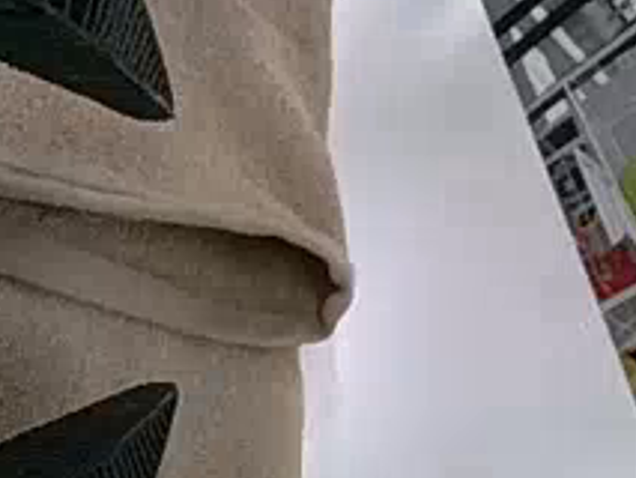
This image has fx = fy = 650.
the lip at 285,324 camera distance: 26 centimetres
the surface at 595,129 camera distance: 197 centimetres
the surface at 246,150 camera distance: 30 centimetres
